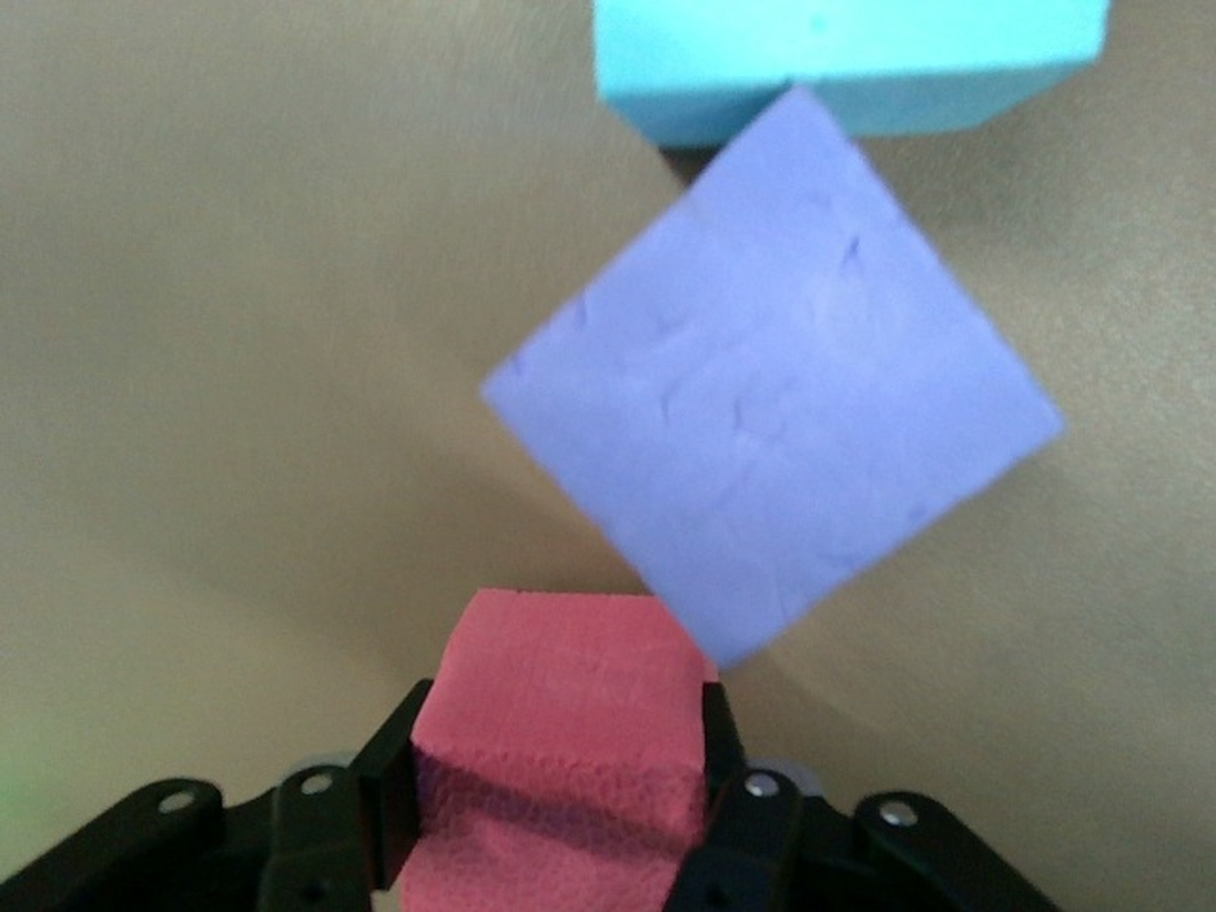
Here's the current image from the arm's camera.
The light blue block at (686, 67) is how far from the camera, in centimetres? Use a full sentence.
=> The light blue block at (686, 67) is at a depth of 9.9 cm.
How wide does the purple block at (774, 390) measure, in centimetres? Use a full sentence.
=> The breadth of the purple block at (774, 390) is about 6.0 cm.
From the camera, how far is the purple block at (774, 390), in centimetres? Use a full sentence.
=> From the viewpoint of this photo, the purple block at (774, 390) is 10.4 cm away.
